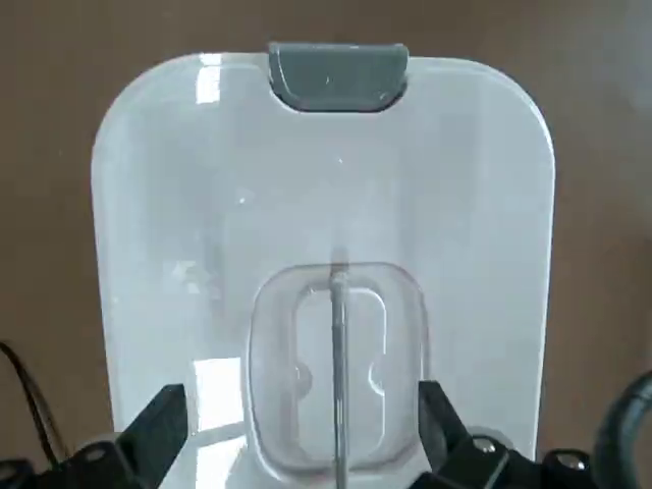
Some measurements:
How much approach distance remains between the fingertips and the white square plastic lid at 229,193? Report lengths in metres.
0.040 m
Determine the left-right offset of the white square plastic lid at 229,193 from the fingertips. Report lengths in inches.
left: 1.5 in
